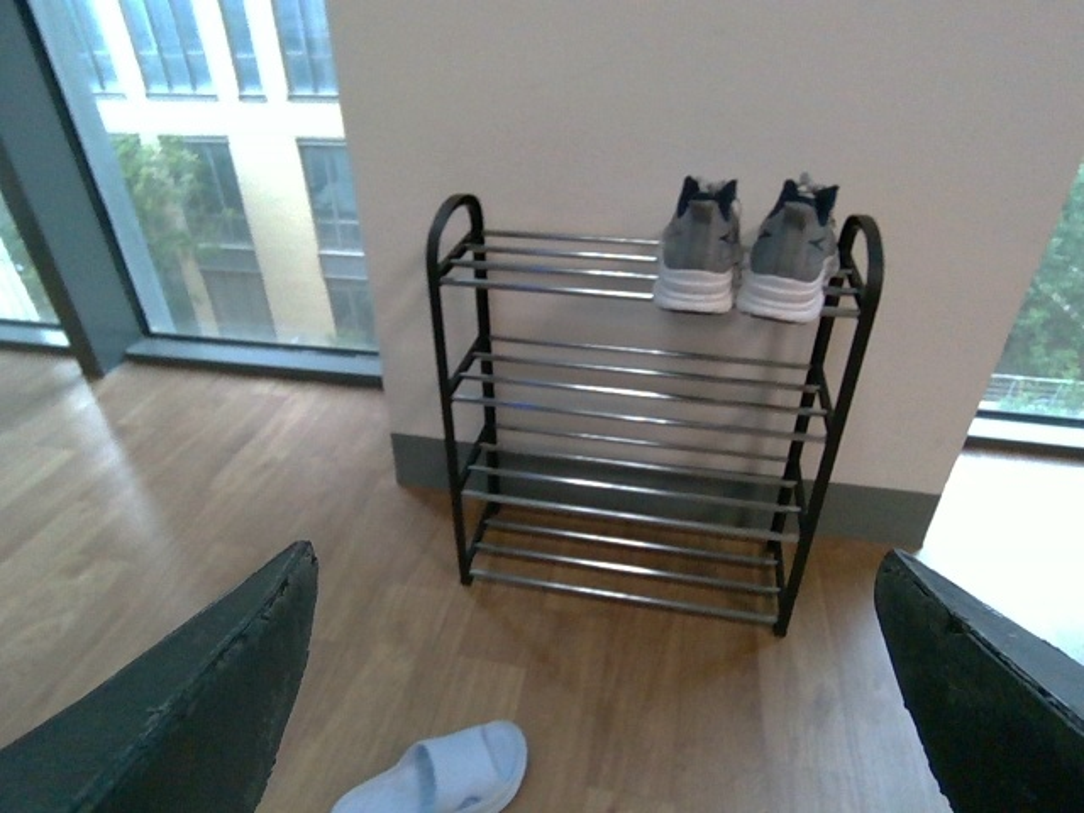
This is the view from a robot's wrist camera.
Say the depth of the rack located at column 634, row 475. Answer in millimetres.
1080

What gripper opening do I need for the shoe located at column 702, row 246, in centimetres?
7.8

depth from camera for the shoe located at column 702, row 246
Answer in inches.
26.1

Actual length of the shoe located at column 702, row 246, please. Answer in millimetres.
127

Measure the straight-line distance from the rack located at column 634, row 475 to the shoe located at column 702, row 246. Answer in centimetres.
49.2

